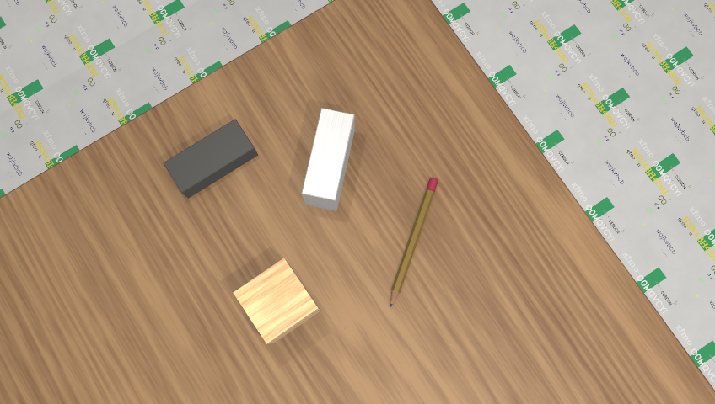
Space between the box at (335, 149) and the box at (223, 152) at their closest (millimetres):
60
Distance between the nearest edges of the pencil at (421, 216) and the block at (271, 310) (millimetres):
68
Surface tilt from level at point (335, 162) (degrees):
0
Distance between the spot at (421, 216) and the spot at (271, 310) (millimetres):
180
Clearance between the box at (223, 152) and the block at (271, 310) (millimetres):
115
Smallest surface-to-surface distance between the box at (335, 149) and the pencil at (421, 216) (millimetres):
79
